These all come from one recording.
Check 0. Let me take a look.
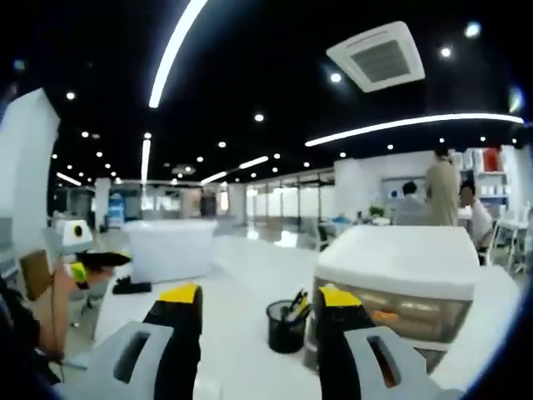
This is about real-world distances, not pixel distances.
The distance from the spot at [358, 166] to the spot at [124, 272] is 5.41 m.
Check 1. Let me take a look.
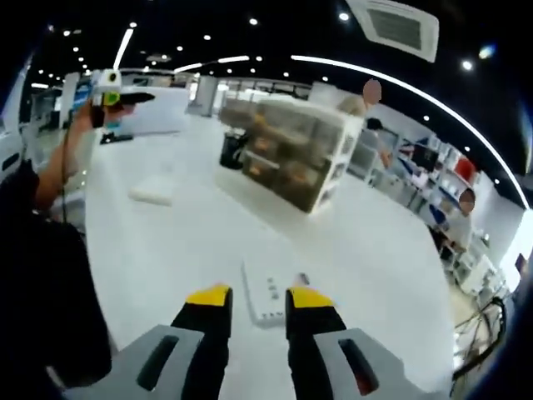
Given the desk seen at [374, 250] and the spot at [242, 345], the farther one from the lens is the desk seen at [374, 250].
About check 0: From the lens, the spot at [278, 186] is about 5.52 m away.
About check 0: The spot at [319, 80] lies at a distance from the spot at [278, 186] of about 3.81 m.
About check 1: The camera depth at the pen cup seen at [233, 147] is 0.50 m.
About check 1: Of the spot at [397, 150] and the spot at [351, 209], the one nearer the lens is the spot at [351, 209].
